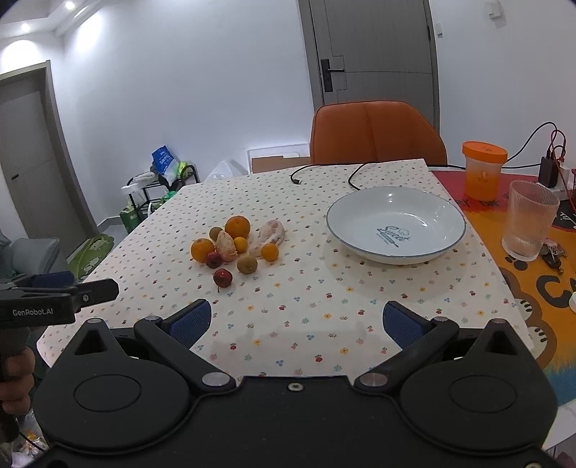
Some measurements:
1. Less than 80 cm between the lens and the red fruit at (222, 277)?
yep
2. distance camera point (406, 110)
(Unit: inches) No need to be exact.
The depth is 31 in.
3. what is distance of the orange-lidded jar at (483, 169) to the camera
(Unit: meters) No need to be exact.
The depth is 0.42 m.
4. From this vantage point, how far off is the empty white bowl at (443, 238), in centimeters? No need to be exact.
The empty white bowl at (443, 238) sits about 34 cm away.
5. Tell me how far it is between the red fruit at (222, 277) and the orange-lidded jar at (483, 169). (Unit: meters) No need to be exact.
That's roughly 0.51 m.
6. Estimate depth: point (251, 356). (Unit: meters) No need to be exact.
It's roughly 0.25 m from the lens.
